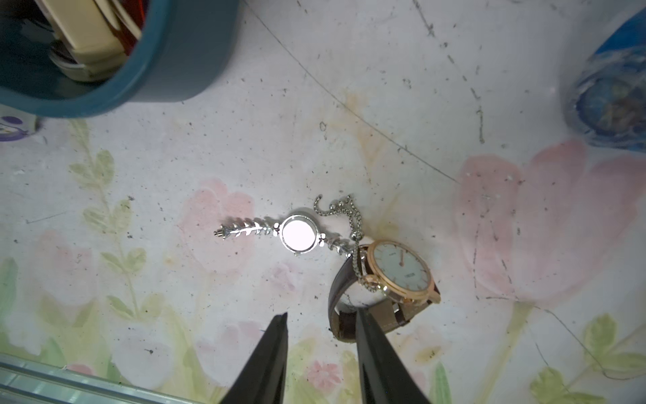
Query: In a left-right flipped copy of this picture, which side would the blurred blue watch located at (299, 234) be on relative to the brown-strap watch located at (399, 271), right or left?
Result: right
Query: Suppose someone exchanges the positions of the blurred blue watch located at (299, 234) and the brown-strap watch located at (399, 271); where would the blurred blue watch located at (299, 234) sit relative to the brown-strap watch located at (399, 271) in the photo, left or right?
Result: right
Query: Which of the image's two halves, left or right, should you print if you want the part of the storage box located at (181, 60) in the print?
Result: left
